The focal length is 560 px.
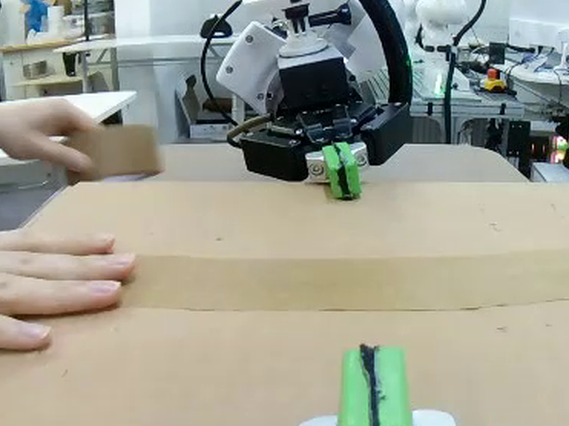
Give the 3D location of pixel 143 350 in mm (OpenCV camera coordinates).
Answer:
(-48, 46, 179)

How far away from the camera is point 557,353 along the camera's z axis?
0.536ft

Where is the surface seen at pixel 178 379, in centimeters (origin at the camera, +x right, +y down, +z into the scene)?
(-3.3, 5.1, 16.5)

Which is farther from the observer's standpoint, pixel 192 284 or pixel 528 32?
pixel 528 32

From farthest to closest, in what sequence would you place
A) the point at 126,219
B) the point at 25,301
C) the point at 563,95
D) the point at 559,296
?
the point at 563,95 → the point at 126,219 → the point at 25,301 → the point at 559,296

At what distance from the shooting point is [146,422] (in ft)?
0.483

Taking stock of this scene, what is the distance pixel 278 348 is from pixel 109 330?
0.062 meters

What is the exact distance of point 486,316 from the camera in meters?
0.186

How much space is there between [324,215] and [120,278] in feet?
0.392

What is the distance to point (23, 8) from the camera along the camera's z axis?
4.623 m

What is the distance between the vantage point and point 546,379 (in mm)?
153

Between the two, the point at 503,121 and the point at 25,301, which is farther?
the point at 503,121

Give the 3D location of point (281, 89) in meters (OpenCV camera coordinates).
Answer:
(-0.003, -0.094, 0.416)

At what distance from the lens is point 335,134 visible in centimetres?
36.8

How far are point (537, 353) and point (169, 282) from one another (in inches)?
5.63

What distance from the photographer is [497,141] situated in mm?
2391

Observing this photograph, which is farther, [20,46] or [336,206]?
[20,46]

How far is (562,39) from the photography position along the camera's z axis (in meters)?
2.058

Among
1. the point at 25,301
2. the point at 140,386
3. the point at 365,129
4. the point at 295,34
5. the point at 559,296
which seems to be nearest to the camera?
the point at 140,386

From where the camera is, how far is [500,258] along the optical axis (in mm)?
225

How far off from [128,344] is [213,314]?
33 millimetres

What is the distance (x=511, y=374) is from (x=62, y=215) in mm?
271

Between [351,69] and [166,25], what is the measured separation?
4028mm
